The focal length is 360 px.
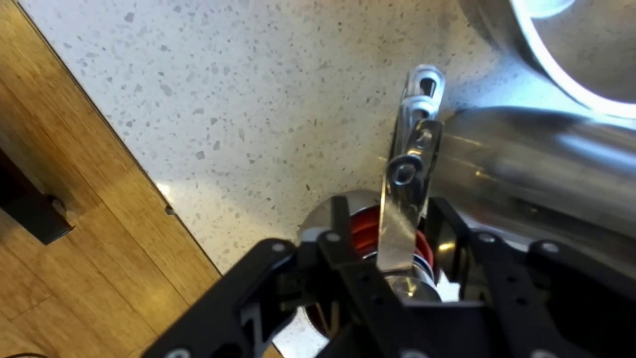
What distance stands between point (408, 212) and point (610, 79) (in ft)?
0.548

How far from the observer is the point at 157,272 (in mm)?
1200

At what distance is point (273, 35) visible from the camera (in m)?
0.197

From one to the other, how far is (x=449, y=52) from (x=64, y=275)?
4.246 ft

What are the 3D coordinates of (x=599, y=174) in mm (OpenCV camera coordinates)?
(111, -2, 144)

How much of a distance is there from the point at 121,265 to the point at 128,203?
0.211m

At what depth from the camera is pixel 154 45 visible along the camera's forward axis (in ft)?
0.599

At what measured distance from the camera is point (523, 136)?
178mm

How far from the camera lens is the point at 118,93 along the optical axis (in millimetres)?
184

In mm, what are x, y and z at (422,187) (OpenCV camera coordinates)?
(45, 3, 164)

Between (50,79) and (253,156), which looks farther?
(50,79)

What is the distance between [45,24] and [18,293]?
1274mm

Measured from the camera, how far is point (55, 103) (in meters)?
0.996

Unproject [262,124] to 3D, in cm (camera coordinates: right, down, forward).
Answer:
(-3.3, -3.2, 20.7)

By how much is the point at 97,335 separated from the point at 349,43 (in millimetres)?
1371

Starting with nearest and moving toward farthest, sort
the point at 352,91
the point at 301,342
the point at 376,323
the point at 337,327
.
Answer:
the point at 376,323, the point at 337,327, the point at 352,91, the point at 301,342

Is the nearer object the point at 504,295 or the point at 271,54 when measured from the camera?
the point at 504,295

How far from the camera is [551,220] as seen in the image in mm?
159

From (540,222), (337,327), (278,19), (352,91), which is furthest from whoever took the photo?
(352,91)

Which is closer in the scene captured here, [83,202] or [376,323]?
[376,323]

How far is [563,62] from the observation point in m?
0.232

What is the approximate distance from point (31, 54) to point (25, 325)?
807 mm

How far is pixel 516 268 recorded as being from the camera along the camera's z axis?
101mm
